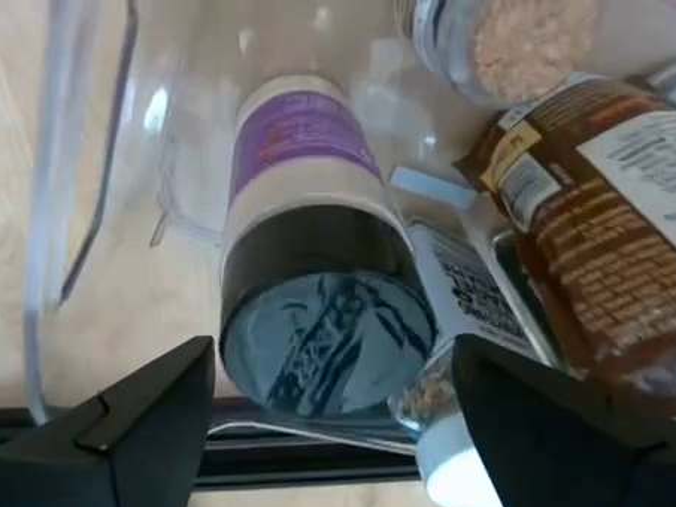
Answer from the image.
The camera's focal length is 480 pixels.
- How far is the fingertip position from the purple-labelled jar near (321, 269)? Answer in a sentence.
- It's 3.0 centimetres.
